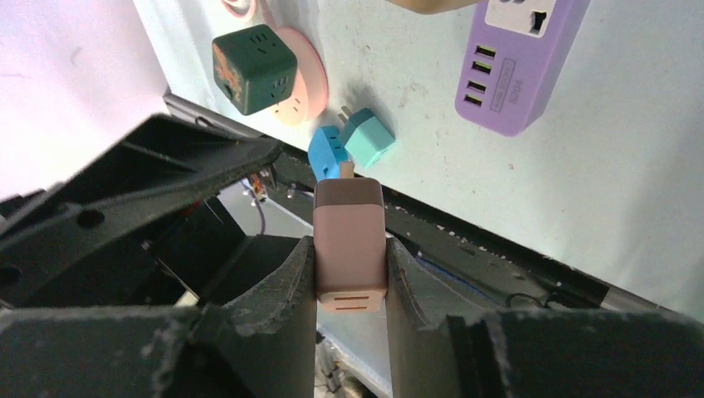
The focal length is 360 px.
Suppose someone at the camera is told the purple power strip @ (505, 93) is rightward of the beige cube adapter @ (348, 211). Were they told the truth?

yes

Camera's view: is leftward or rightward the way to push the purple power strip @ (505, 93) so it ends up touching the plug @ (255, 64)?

leftward

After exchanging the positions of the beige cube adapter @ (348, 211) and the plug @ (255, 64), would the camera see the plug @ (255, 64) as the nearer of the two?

yes

